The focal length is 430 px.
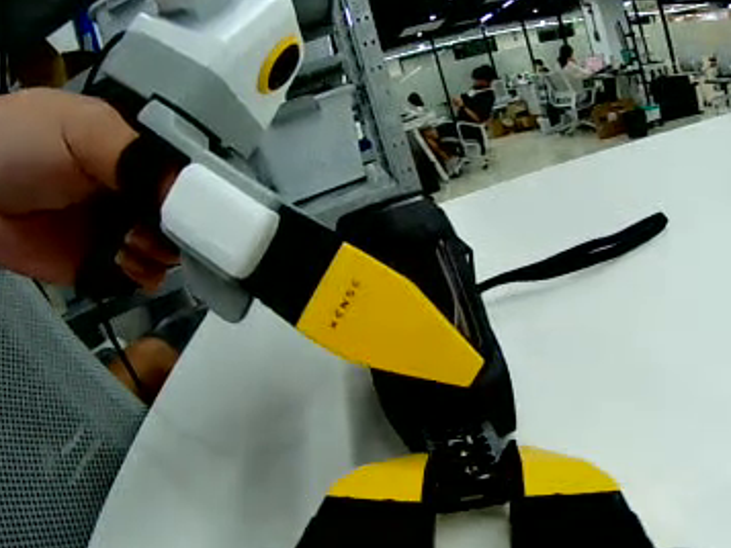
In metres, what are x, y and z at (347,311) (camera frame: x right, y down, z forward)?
(-0.005, 0.010, 0.118)

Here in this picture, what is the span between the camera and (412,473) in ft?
0.312

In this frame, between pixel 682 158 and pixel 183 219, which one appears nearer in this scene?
pixel 183 219

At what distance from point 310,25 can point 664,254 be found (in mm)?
1330

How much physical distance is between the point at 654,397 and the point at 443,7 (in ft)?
19.854

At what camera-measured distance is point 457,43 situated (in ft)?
16.531

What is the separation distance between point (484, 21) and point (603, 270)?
5.936 meters

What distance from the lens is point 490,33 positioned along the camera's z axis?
4931 millimetres

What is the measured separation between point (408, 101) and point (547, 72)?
1797mm

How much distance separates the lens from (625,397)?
0.134 meters

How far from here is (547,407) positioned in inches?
5.87

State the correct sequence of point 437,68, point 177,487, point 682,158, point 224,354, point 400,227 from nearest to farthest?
point 400,227 → point 177,487 → point 224,354 → point 682,158 → point 437,68

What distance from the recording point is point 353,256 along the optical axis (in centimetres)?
11.7

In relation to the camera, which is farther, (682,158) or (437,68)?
(437,68)

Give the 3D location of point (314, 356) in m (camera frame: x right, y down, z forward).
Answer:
(-0.033, 0.051, 0.265)

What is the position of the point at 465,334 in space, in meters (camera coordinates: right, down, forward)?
(0.030, 0.019, 0.130)

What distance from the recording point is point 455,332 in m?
0.124

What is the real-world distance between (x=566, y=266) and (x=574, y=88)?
17.178 feet

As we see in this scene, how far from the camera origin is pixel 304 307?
118 millimetres

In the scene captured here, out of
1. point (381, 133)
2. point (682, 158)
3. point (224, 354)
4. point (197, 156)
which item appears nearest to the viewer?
point (197, 156)

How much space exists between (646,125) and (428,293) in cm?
461.1

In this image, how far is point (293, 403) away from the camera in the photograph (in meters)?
0.222

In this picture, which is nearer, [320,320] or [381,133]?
[320,320]
